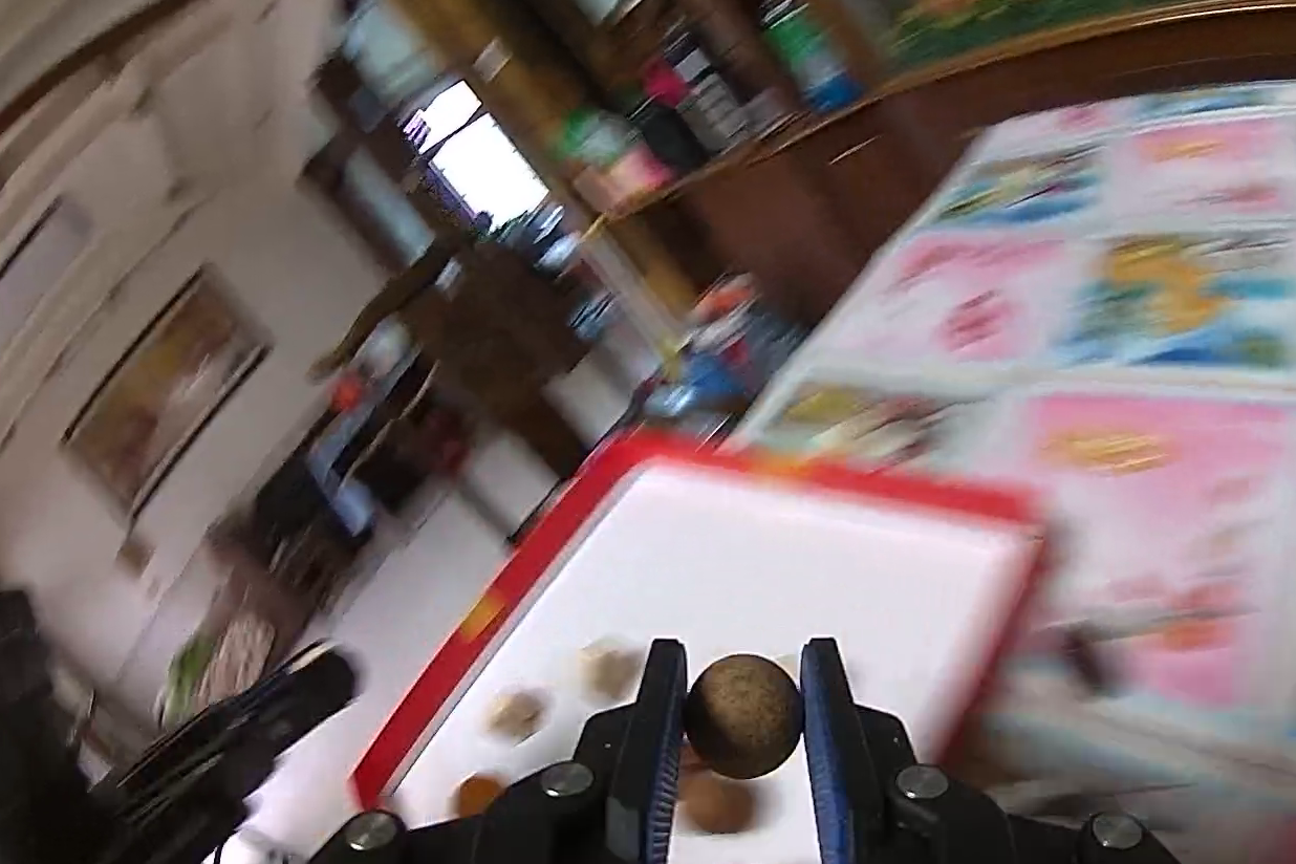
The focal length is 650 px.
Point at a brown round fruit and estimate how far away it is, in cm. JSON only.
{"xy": [742, 713], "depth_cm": 11.3}
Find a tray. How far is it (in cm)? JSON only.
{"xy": [725, 552], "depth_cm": 29.8}
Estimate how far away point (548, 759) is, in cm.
26.0
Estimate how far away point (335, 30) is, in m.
2.158
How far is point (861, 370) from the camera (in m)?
0.354
